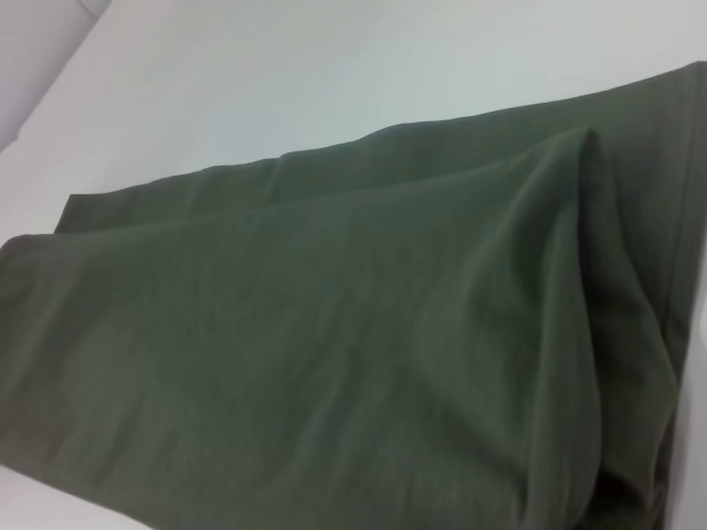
In camera coordinates, the surface at [421, 32] has a depth of forty-five centimetres.
The distance of the surface at [238, 171] from the cloth located at [331, 364] is about twenty-one centimetres.
Checking the cloth located at [331, 364] against the surface at [466, 73], the farther from the camera turns out to be the surface at [466, 73].
The surface at [576, 494] lies at roughly twenty-two centimetres from the camera.
